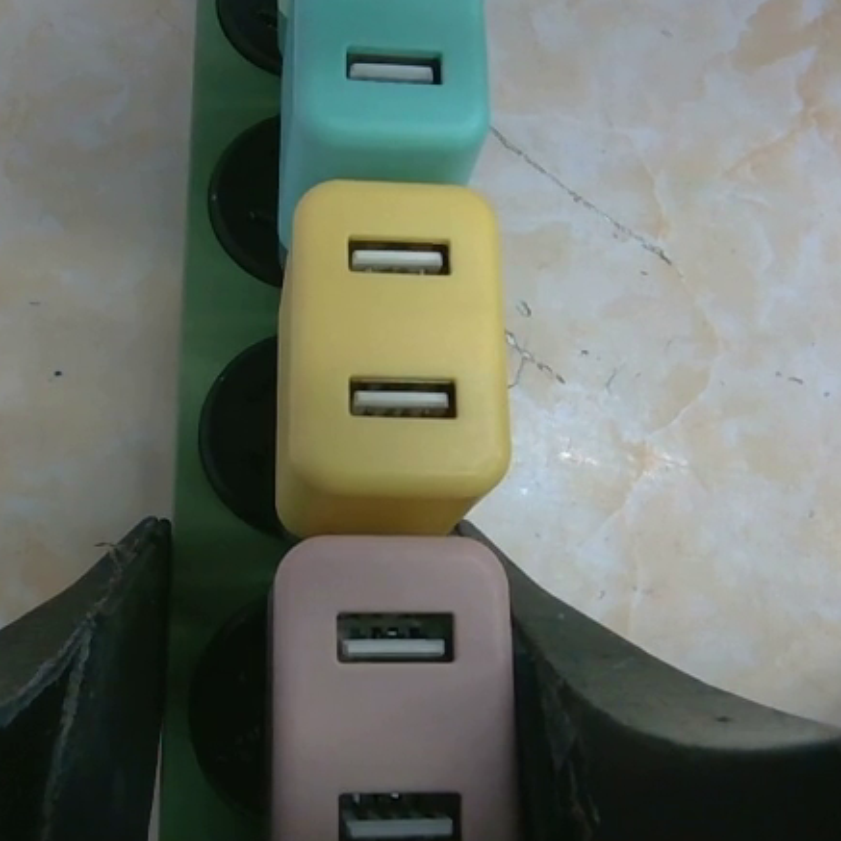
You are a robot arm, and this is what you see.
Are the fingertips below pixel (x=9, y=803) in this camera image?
no
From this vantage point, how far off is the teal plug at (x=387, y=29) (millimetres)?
104 mm
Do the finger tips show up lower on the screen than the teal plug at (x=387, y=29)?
yes
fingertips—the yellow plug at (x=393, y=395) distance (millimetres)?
61 mm
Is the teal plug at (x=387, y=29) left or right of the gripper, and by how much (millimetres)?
10 mm to the right
